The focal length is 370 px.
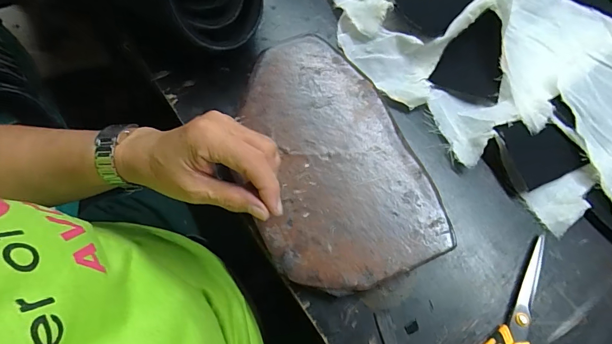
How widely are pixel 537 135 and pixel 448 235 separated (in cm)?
15.0

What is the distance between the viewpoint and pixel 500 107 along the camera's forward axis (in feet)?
1.274

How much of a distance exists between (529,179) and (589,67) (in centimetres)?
15.0

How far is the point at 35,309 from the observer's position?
199 millimetres

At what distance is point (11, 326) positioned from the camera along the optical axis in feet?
0.611

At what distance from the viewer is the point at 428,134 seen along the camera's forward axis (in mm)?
398

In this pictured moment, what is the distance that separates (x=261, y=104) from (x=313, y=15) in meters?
0.144

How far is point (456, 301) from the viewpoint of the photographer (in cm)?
34.8

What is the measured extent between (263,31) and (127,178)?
0.785ft

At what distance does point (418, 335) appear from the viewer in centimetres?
33.9

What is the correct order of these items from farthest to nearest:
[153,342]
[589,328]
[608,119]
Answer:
[608,119], [589,328], [153,342]

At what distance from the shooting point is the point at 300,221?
35.1 centimetres

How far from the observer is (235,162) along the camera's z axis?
10.22 inches

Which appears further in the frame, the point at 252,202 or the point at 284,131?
the point at 284,131

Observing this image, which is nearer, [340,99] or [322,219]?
[322,219]

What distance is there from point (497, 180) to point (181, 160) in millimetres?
312

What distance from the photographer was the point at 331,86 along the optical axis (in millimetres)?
397

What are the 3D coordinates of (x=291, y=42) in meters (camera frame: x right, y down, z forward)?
(-0.016, -0.148, 0.420)

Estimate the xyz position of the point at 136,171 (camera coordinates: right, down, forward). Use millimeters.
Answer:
(-137, -1, 298)

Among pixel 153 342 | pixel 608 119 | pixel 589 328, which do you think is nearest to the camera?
pixel 153 342

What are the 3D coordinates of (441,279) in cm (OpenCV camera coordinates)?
(13.0, 10.4, 35.4)

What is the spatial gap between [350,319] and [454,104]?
0.832 feet
